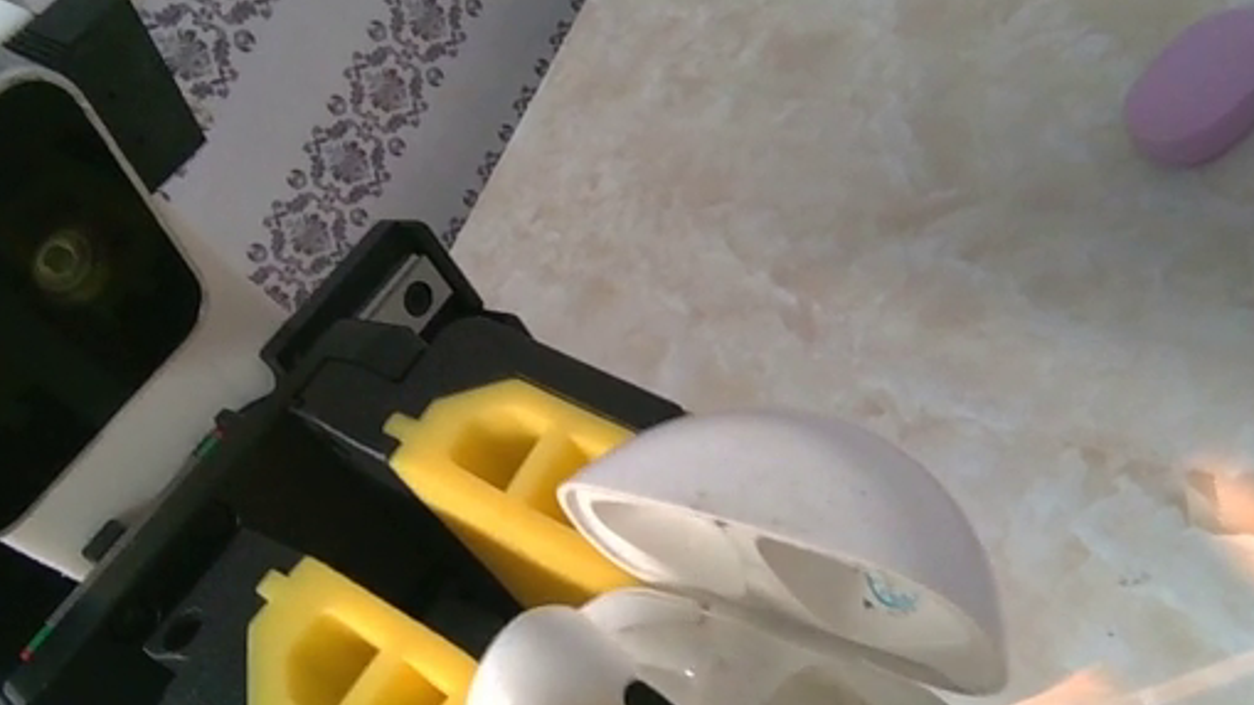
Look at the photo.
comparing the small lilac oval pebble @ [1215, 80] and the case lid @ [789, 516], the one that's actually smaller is the case lid.
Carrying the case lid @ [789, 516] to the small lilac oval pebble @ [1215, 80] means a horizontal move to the right in the frame.
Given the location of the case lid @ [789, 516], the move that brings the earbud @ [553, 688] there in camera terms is 0.8 inches right, 0.7 inches up and 0.4 inches back.
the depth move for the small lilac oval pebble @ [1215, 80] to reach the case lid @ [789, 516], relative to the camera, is closer
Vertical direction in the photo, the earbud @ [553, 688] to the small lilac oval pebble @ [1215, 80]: up.
